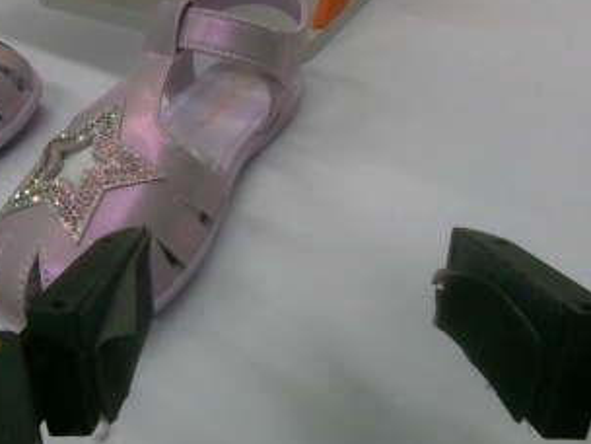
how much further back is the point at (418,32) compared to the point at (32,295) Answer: The point at (418,32) is farther by 16.8 centimetres.
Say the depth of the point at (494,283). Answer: Approximately 8.5 centimetres.
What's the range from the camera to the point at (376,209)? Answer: That's 18.2 centimetres.
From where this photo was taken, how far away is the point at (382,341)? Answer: Roughly 14.4 centimetres from the viewpoint.
